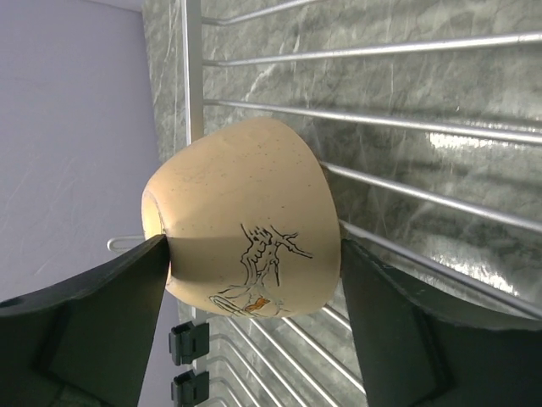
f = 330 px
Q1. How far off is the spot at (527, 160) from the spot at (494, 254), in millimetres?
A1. roughly 40 mm

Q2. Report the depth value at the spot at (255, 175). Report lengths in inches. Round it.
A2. roughly 6 in

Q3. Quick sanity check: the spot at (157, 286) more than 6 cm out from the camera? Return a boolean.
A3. true

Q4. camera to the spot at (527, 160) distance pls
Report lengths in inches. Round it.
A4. roughly 5 in

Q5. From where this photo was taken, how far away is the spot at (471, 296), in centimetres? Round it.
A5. roughly 15 cm

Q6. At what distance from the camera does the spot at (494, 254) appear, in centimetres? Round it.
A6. roughly 14 cm

